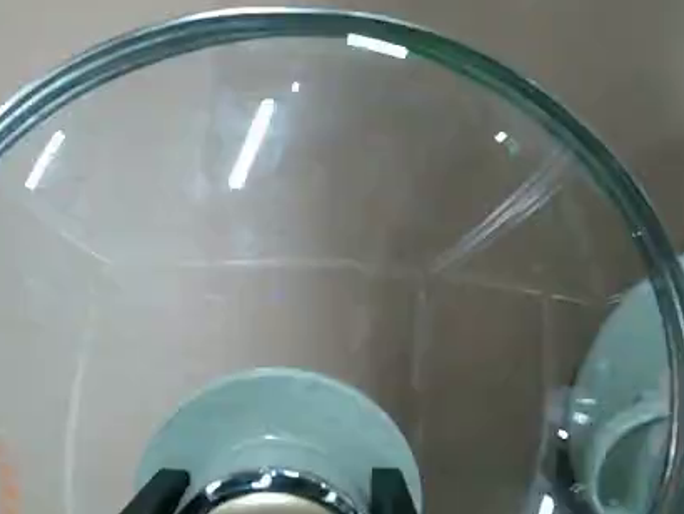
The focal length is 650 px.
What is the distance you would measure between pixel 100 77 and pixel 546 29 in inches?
11.87

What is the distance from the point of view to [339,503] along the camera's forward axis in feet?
0.410

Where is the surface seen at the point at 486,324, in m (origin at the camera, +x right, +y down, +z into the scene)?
(0.081, 0.039, 0.369)

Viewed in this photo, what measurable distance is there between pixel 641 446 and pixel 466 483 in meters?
0.140

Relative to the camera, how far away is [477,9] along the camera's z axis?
39.0 centimetres

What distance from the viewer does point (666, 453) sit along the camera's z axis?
18.0 centimetres

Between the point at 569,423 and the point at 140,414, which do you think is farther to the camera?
the point at 140,414

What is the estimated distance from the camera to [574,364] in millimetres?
363

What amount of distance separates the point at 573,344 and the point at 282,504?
0.893 ft

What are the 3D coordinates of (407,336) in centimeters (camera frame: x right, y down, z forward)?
(3.9, 4.7, 38.3)

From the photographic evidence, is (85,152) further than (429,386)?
No

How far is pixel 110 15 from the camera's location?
0.375 meters

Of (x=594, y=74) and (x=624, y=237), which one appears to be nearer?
(x=624, y=237)

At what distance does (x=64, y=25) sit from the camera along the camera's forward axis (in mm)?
374

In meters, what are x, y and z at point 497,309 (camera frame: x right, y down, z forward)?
(0.086, 0.030, 0.362)

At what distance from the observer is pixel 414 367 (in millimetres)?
396

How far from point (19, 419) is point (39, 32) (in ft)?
0.824

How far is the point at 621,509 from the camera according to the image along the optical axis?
0.309 m

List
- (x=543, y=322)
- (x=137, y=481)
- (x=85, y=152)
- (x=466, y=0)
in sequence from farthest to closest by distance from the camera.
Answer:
(x=466, y=0), (x=543, y=322), (x=85, y=152), (x=137, y=481)

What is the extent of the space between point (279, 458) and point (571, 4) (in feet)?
1.168

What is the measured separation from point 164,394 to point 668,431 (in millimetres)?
300

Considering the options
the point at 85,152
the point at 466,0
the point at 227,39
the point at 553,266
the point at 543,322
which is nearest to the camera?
the point at 227,39

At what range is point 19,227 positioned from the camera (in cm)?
20.8
